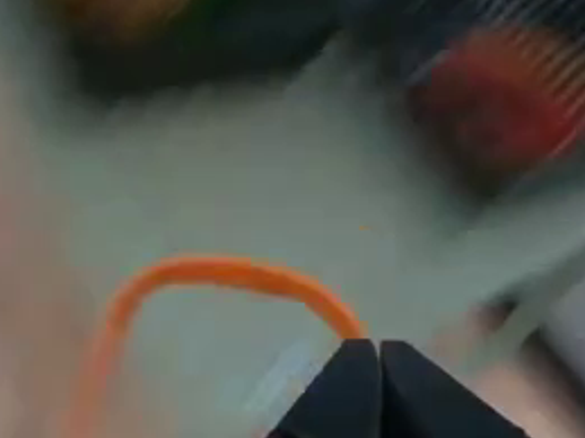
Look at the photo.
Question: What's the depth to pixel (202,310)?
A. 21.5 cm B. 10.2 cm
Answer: A

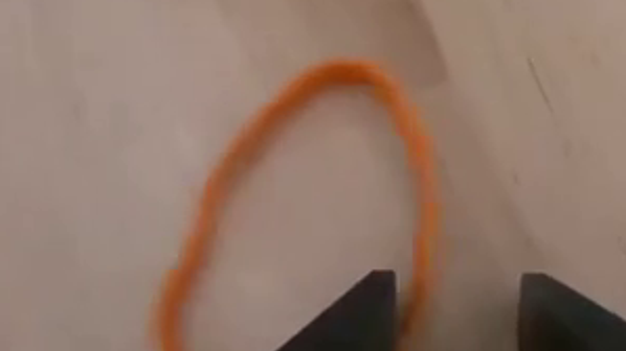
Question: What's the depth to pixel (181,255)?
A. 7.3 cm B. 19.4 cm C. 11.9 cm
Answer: C

